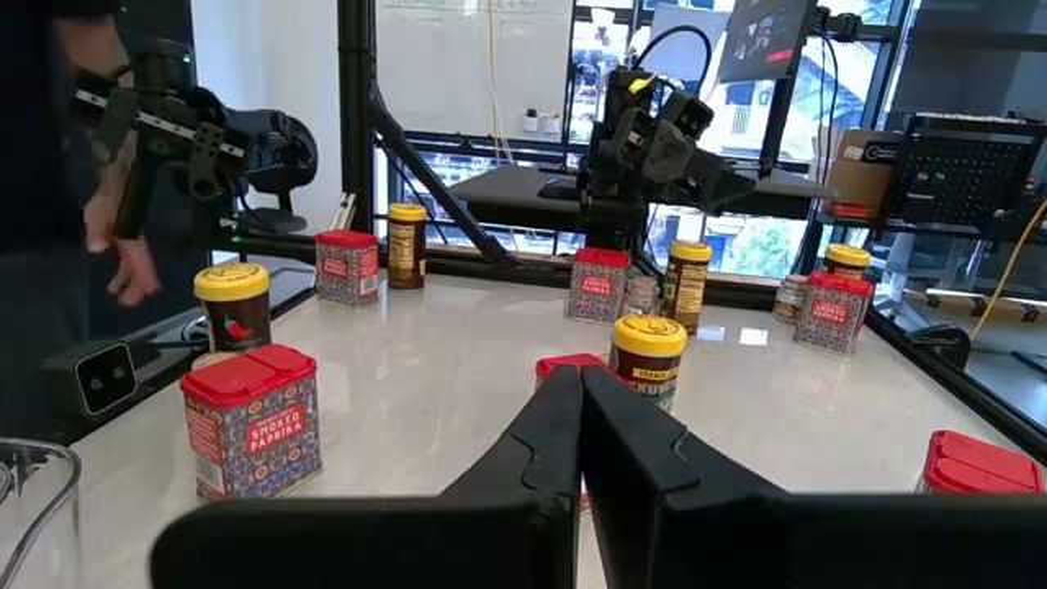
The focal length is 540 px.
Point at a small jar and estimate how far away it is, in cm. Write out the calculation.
Location: (848, 259)
Edge pixels: (827, 256), (866, 266)
Size in the image = √((866 − 827)² + (266 − 256)²) = 40 px
Real size ≈ 4.5 cm
Depth = focal length × real size / size in the image = 540 × 4.5 / 40 = 60.8 cm
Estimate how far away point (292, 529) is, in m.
0.036
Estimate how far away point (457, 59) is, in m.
3.295
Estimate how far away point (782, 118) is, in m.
1.329
